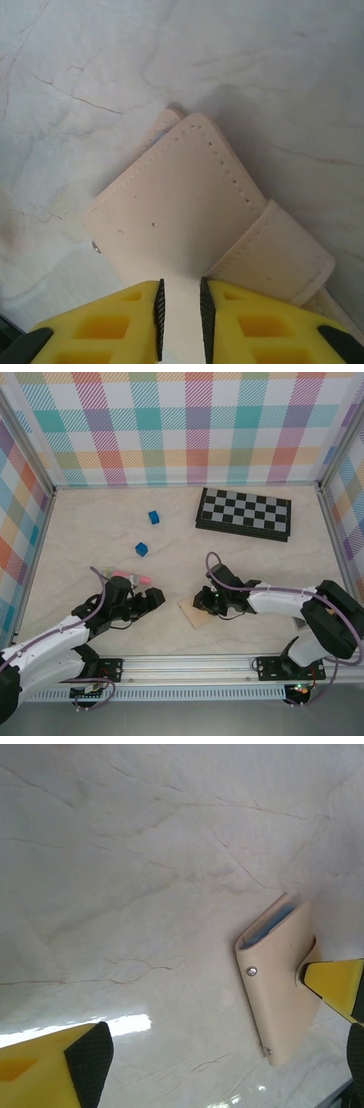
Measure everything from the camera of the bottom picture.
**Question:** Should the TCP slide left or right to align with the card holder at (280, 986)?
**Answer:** I'm going with right.

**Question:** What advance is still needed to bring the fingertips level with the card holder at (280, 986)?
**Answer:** Approximately 9.8 cm.

